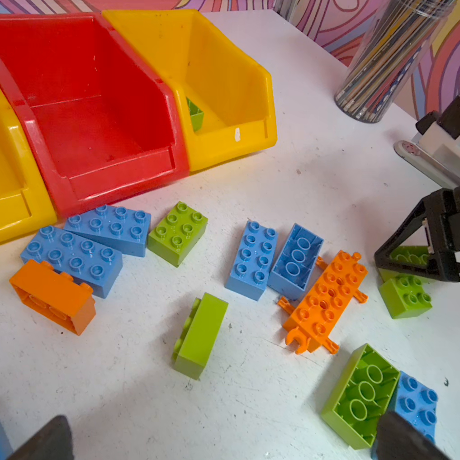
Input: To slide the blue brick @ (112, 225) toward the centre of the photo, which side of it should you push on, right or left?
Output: Left.
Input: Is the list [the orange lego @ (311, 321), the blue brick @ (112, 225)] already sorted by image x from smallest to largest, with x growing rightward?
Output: No.
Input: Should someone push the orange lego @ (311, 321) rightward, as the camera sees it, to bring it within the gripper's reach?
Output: No.
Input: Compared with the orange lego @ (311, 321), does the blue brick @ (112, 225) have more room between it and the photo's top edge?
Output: No.
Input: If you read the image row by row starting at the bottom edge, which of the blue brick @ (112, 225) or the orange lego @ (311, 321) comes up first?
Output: The orange lego.
